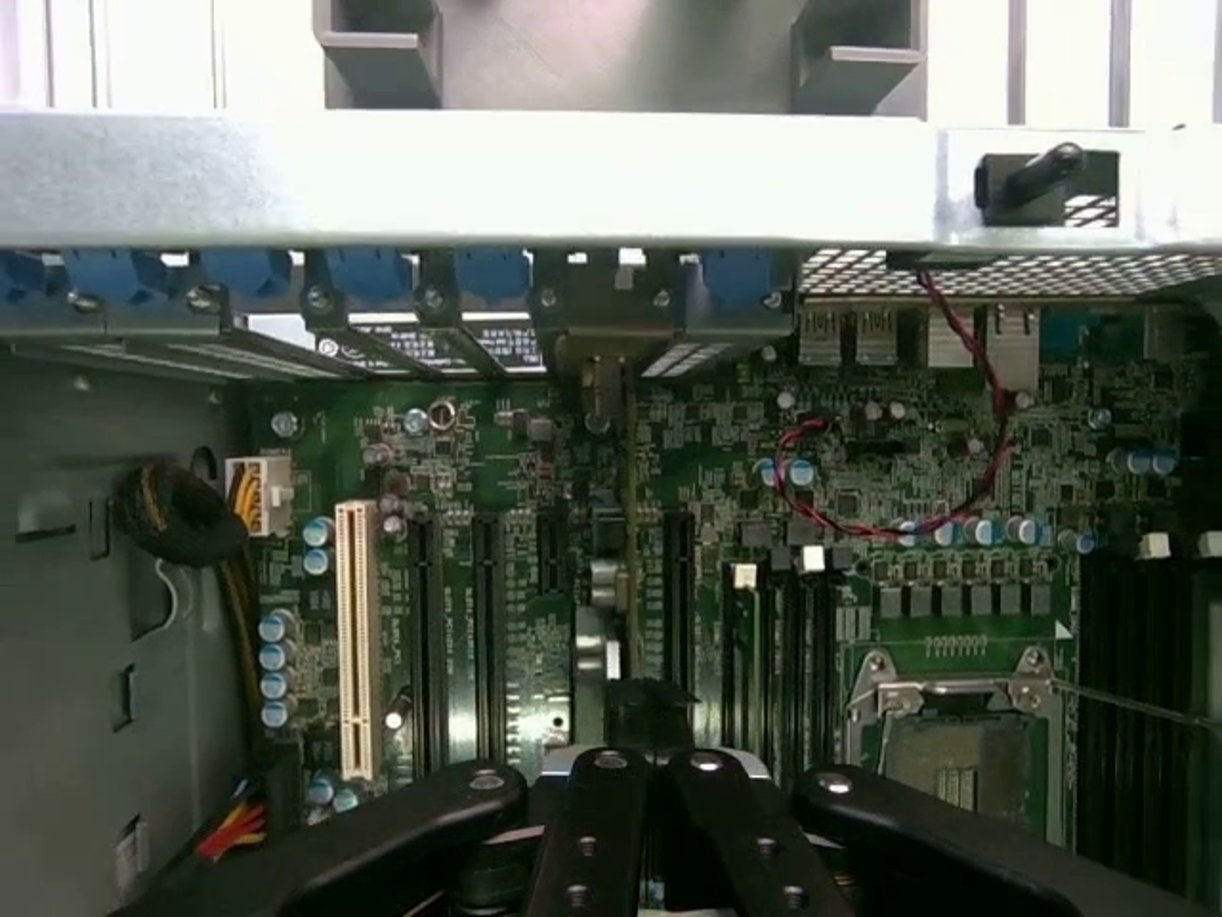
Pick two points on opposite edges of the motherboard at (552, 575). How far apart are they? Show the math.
Actual size ≈ 27.3 cm
Edge pixels: (260, 575), (1081, 575)
Size in pixels = 1081 - 260 = 821 px
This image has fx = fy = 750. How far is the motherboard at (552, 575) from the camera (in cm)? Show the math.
Distance = focal length × actual size / size in pixels = 750 × 27.3 / 821 = 24.9 cm
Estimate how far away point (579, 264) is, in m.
0.133
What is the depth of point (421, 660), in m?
0.243
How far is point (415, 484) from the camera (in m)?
0.242
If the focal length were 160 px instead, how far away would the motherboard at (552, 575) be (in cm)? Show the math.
Distance = focal length × actual size / size in pixels = 160 × 27.3 / 821 = 5.3 cm
